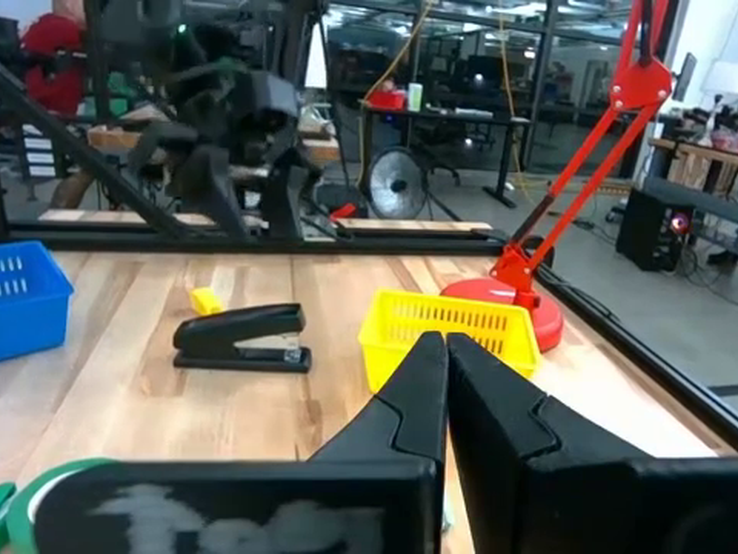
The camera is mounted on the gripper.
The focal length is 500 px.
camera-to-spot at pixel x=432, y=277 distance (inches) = 27
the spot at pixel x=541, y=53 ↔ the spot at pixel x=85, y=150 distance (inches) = 130
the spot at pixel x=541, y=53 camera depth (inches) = 128
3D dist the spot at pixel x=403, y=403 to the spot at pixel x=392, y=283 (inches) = 23
